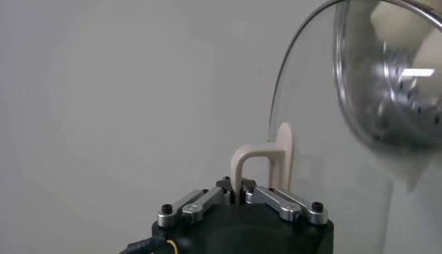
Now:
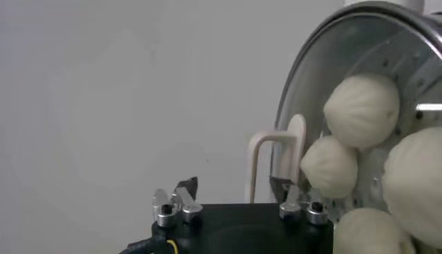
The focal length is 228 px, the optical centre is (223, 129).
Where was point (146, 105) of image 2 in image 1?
[200, 15]
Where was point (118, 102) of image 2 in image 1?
[174, 16]
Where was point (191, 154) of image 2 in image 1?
[247, 59]
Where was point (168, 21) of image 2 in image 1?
out of view
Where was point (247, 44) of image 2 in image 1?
out of view
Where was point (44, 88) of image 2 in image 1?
[109, 12]
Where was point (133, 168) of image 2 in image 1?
[194, 79]
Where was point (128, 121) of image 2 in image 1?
[185, 33]
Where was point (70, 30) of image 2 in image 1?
out of view
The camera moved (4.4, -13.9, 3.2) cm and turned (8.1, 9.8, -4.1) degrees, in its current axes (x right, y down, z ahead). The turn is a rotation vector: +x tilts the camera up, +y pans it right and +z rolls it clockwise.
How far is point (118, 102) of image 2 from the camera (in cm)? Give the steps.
Same point in image 1: (174, 16)
Lens distortion: small
With the camera's turn undone = (174, 16) rotated by (-8.1, -9.8, 4.1) degrees = (143, 45)
Disparity in y = 45 - 102 = -57 px
Pixels from centre = 45 - 129 = -84 px
Depth = (focal length * move down - pixels from centre * move ahead) / disparity = (228 * (-13.9) - (-84) * 3.2) / (-57) = (-3169.2 - (-268.8)) / (-57) = -2900.4 / (-57) = 50.9 cm
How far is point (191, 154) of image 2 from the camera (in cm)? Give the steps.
Same point in image 1: (247, 59)
Lens distortion: small
With the camera's turn undone = (247, 59) rotated by (-8.1, -9.8, 4.1) degrees = (211, 94)
Disparity in y = 94 - 154 = -60 px
Pixels from centre = 94 - 129 = -35 px
Depth = (focal length * move down - pixels from centre * move ahead) / disparity = (228 * (-13.9) - (-35) * 3.2) / (-60) = (-3169.2 - (-112)) / (-60) = -3057.2 / (-60) = 51.0 cm
